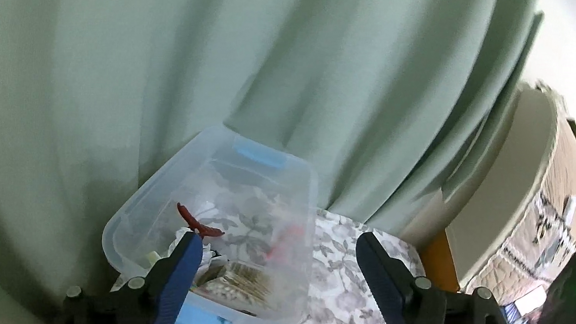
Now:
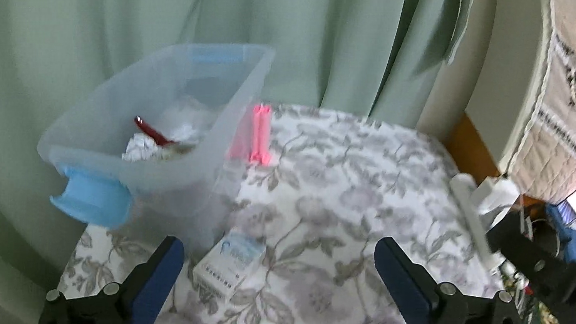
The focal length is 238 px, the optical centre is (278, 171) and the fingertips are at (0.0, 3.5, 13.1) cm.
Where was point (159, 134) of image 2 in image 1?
[194, 221]
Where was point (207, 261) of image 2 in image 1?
out of view
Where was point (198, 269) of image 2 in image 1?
out of view
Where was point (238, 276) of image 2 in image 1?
out of view
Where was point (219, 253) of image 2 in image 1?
out of view
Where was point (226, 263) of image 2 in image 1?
out of view
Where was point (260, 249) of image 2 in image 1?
out of view
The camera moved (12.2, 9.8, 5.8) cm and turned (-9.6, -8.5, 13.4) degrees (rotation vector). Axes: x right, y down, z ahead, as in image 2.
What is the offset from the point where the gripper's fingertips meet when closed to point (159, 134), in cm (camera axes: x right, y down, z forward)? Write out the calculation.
Match in image 1: (194, 221)
Lens distortion: too large to triangulate
Estimated depth ≈ 31.0 cm
Right of the camera ≈ -17.3 cm
Down from the camera ≈ -5.4 cm
Offset = (right, down, depth) − fingertips = (-17.3, -5.4, 31.0) − (0.0, 3.5, 13.1) = (-17.3, -8.9, 17.9) cm
Is that point where the fingertips would close? no
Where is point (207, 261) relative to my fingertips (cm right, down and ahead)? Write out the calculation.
Match in image 1: out of view, so can't triangulate
Estimated depth ≈ 23.3 cm
Right of the camera ≈ -7.6 cm
Down from the camera ≈ 9.6 cm
Offset = (right, down, depth) − fingertips = (-7.6, 9.6, 23.3) − (0.0, 3.5, 13.1) = (-7.6, 6.1, 10.2) cm
Is that point where the fingertips would close? no
